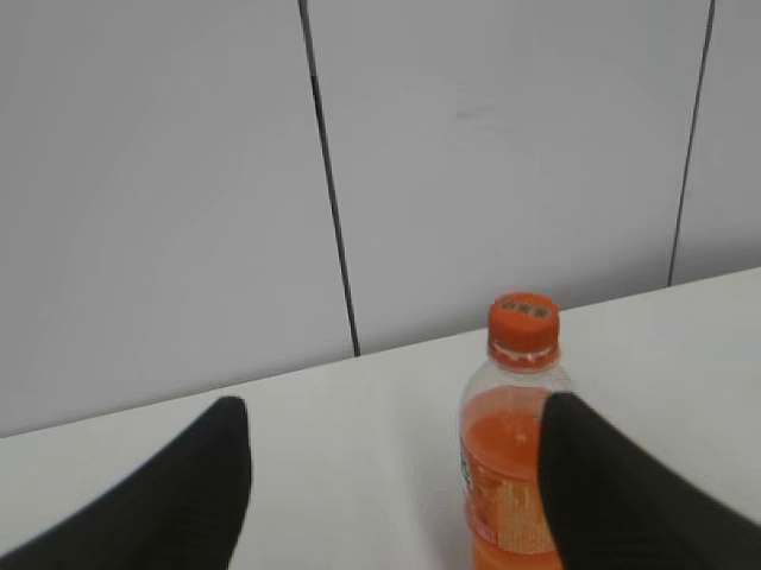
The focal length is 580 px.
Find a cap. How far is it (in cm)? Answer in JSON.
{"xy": [524, 320], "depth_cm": 24.4}
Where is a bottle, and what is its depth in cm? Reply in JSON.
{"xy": [505, 394], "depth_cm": 25.7}
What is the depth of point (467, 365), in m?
0.542
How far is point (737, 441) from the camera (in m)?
0.434
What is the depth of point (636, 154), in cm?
56.8
